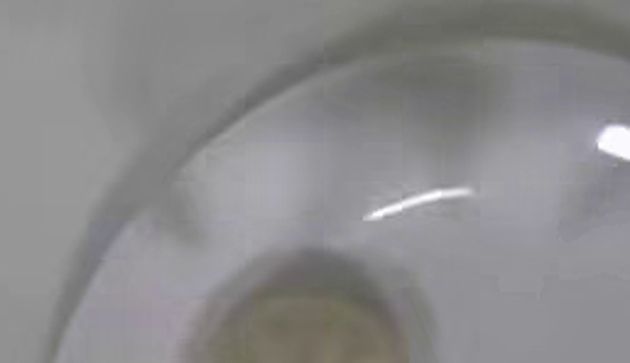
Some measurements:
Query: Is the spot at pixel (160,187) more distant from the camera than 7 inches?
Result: yes
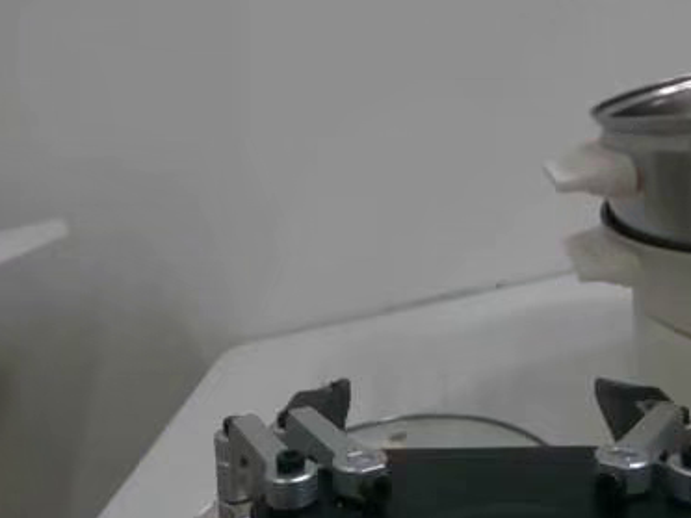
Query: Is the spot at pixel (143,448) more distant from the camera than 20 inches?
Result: yes
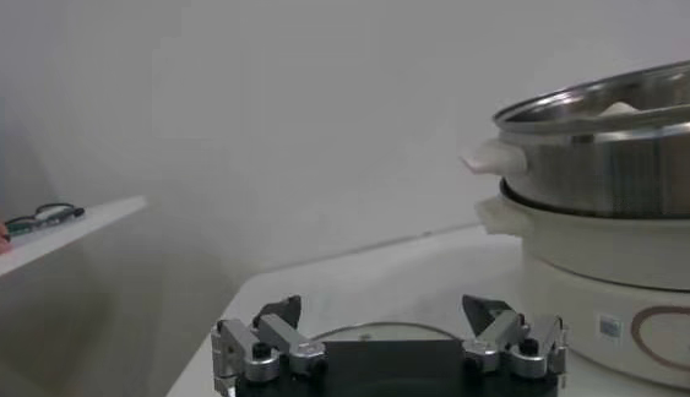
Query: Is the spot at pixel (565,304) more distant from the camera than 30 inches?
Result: no
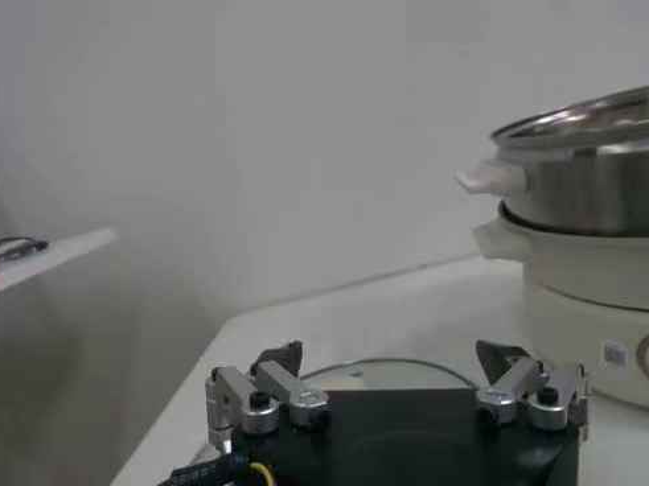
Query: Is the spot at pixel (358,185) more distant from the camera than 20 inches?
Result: yes
